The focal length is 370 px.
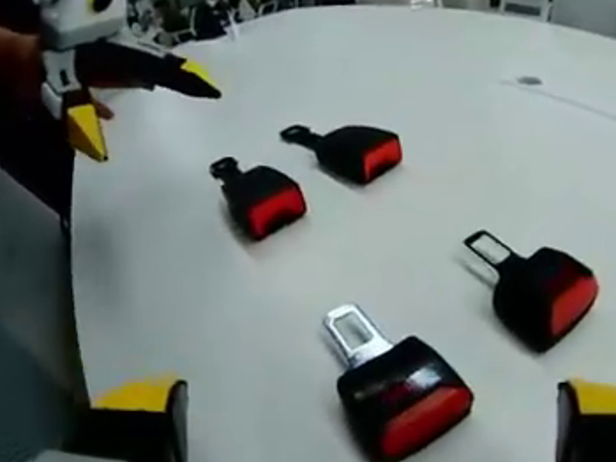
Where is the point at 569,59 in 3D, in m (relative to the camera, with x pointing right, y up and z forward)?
(0.470, 0.321, 0.509)

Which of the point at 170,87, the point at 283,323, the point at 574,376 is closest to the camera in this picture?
the point at 574,376

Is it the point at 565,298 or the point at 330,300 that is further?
the point at 330,300

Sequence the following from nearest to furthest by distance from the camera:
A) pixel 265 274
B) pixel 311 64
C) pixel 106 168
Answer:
pixel 265 274
pixel 106 168
pixel 311 64

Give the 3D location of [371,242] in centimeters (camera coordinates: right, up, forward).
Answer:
(4.4, -0.8, 25.5)

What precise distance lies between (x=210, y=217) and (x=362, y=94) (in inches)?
11.16

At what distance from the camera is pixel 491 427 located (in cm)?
14.0

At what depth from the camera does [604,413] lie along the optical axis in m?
0.067

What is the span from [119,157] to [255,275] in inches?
15.02

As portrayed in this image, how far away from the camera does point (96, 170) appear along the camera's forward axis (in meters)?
0.496

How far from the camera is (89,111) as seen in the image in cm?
23.4

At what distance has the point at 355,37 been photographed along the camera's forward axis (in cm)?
79.9

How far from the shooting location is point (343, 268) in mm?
241

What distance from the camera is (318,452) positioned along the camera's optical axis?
0.153 m

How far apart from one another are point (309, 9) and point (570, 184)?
63.20 inches

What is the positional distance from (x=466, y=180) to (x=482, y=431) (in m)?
0.206

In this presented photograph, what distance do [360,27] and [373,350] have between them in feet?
3.175

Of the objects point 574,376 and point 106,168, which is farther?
point 106,168

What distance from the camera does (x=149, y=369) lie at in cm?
21.0

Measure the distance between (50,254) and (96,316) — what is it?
13.5 centimetres

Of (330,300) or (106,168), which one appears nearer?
(330,300)

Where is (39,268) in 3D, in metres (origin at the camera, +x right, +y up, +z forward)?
(-0.268, -0.038, 0.298)

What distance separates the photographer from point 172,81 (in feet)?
0.980
